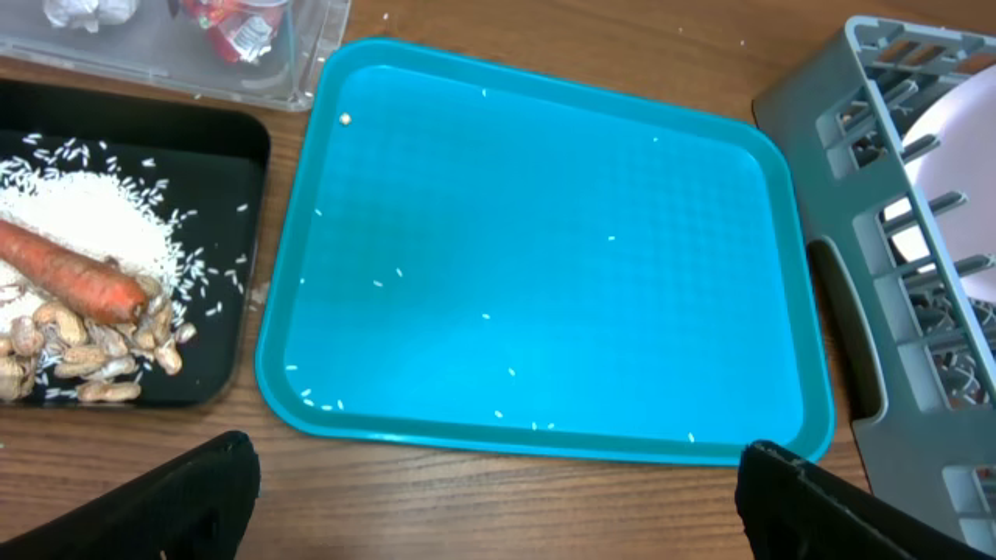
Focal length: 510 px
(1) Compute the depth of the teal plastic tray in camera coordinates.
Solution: 14.4 inches
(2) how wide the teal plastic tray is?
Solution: 16.2 inches
